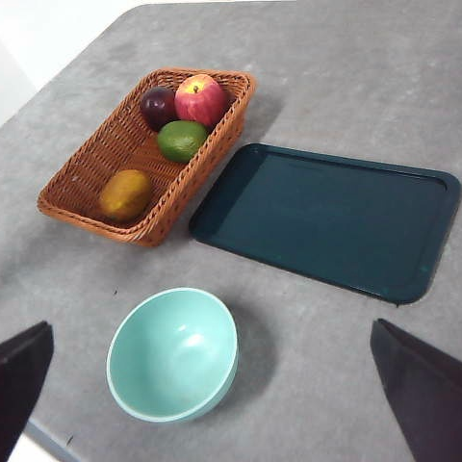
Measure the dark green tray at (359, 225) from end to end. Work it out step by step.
Physical size ≈ 26.5 cm
Edge pixels: (220, 176), (442, 244)
Size in the image = √((442 − 220)² + (244 − 176)²) = 232 px
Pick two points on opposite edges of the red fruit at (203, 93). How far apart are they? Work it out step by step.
Physical size ≈ 6.2 cm
Edge pixels: (194, 120), (209, 76)
Size in the image = √((209 − 194)² + (120 − 76)²) = 46 px
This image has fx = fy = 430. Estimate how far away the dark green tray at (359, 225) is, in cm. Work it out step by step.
Depth = focal length × physical size / size in the image = 430 × 26.5 / 232 = 49.1 cm
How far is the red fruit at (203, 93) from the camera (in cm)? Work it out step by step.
Depth = focal length × physical size / size in the image = 430 × 6.2 / 46 = 58.0 cm
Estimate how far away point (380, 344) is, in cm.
11.6
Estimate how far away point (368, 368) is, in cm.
37.1
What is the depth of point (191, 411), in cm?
34.0
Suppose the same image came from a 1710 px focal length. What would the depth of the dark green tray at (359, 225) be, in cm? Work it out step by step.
Depth = focal length × physical size / size in the image = 1710 × 26.5 / 232 = 195.3 cm
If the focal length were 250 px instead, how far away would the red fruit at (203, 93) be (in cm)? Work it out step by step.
Depth = focal length × physical size / size in the image = 250 × 6.2 / 46 = 33.7 cm
